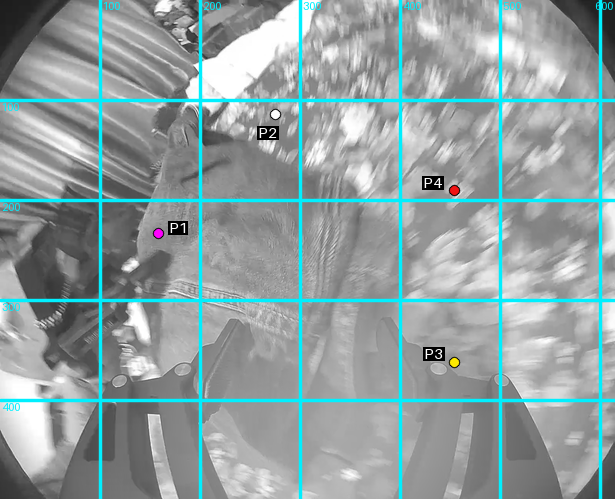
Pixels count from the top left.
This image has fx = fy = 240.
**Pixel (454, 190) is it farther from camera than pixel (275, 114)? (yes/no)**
No

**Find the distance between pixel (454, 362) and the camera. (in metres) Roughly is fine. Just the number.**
0.12

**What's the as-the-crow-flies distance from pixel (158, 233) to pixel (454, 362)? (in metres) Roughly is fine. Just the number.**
0.24

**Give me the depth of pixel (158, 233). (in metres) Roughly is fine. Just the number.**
0.17

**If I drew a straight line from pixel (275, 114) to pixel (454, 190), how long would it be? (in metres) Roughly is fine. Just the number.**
0.24

